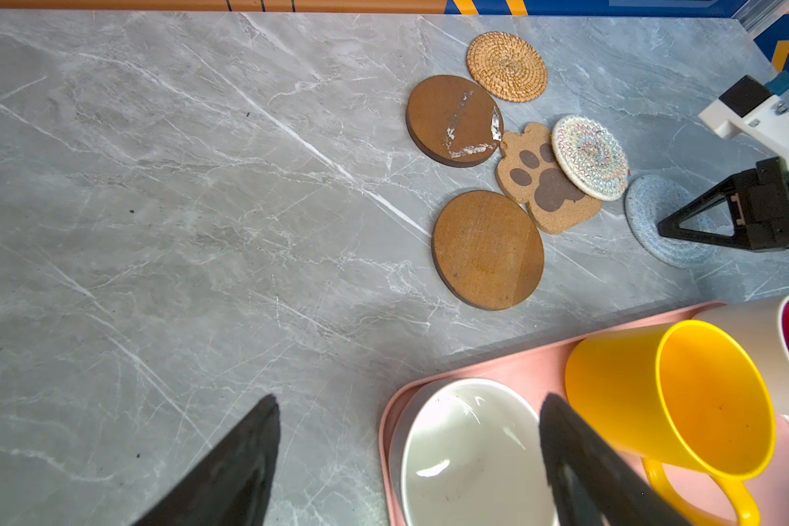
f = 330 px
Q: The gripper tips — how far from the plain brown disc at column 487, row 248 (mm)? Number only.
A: 227
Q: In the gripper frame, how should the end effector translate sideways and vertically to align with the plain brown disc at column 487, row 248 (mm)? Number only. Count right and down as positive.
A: 74, 67
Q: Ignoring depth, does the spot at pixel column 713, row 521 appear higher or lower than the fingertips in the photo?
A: Lower.
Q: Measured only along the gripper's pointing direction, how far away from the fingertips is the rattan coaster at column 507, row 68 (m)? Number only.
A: 0.390
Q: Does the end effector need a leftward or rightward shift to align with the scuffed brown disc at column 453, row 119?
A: right
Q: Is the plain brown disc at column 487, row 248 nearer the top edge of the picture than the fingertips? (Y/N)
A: Y.
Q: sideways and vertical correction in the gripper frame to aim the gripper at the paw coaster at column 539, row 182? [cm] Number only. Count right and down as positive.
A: 14.1, 3.1
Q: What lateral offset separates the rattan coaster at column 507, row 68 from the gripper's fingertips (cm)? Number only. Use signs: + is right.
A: 12.6
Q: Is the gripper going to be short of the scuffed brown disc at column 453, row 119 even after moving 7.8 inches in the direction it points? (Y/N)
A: Y.
